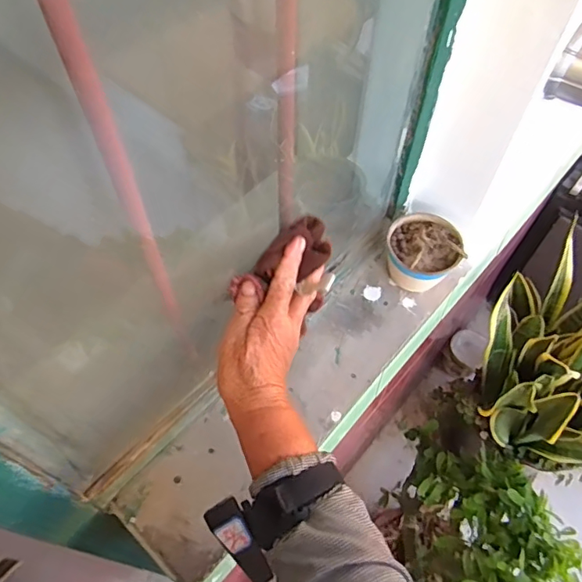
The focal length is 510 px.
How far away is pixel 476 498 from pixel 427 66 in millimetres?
895

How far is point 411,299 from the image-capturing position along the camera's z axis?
646 millimetres

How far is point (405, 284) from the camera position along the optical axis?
0.65m

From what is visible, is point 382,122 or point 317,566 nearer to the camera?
point 317,566

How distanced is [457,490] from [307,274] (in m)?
0.91

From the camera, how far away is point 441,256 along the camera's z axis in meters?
0.61

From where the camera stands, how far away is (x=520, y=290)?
3.731 feet

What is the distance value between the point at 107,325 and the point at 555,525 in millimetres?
943

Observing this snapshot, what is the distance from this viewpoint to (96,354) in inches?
21.91

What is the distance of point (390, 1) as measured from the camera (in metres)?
0.47

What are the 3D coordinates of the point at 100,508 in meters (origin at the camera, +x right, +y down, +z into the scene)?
(-0.192, 0.219, 0.511)

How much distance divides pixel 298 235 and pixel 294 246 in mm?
11

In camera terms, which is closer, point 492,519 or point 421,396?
point 492,519

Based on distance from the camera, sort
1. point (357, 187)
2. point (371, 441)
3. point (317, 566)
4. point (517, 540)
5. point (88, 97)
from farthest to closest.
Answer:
point (371, 441) → point (517, 540) → point (357, 187) → point (317, 566) → point (88, 97)

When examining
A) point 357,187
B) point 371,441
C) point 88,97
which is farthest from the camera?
point 371,441

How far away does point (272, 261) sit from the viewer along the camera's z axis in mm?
465

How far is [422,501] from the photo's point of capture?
115.2 centimetres

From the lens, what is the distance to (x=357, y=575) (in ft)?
1.15

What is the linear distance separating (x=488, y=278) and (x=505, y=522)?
0.73 metres

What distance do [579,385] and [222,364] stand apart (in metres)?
0.96

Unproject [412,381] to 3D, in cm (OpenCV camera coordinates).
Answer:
(38.3, 28.5, 159.7)

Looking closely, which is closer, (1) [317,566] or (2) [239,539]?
(1) [317,566]

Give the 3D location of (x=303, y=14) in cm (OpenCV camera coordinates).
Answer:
(1.5, -34.7, 63.5)
